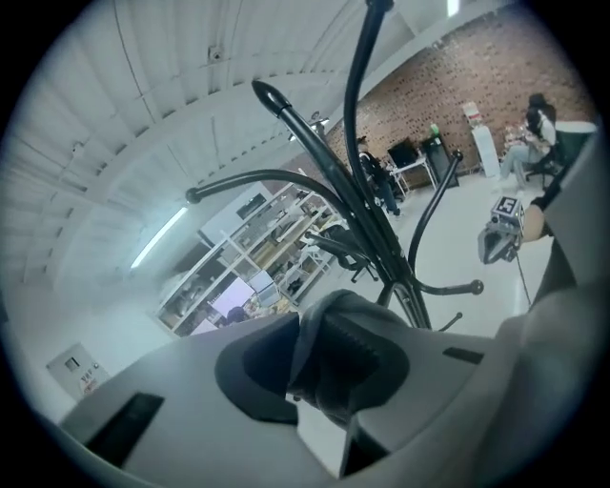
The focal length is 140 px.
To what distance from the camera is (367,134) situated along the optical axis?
2.732 m

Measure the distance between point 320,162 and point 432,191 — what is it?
353.9 cm

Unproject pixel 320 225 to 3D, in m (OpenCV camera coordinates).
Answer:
(0.291, -0.311, 2.909)

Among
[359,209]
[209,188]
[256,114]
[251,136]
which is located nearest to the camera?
[209,188]

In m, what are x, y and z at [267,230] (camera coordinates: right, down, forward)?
(-0.714, -0.190, 2.560)

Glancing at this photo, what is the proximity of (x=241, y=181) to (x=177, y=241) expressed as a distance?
130.51 inches

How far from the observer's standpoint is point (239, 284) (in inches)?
76.50

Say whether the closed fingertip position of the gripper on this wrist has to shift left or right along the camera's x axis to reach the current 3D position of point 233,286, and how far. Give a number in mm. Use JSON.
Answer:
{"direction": "left", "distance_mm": 1066}

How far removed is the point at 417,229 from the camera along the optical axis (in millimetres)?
206

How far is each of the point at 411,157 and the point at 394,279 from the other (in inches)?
126.26

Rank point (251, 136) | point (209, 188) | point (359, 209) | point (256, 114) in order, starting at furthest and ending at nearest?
point (251, 136), point (256, 114), point (359, 209), point (209, 188)

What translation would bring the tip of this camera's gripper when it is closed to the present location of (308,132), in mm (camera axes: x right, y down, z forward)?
(-6, -188, 45)

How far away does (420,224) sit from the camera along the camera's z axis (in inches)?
7.93

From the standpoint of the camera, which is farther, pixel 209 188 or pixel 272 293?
pixel 272 293

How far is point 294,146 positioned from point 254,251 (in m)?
2.689

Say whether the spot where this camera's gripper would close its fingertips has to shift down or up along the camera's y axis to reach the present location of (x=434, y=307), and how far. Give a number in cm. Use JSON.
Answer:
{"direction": "down", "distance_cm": 63.8}

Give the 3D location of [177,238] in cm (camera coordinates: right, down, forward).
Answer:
(-253.6, -3.5, 227.0)

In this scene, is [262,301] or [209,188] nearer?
[209,188]

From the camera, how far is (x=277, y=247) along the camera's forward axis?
100.59 inches

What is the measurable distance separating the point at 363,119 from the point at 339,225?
9.325 ft

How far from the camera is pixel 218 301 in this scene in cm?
180.1

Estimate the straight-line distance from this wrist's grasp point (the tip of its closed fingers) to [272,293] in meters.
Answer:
1.900

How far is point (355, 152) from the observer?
0.494 ft

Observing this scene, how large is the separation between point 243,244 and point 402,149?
347.7cm

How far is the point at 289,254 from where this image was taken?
116.72 inches

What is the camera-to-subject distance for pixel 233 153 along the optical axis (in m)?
2.105

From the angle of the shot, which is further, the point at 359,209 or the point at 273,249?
the point at 273,249
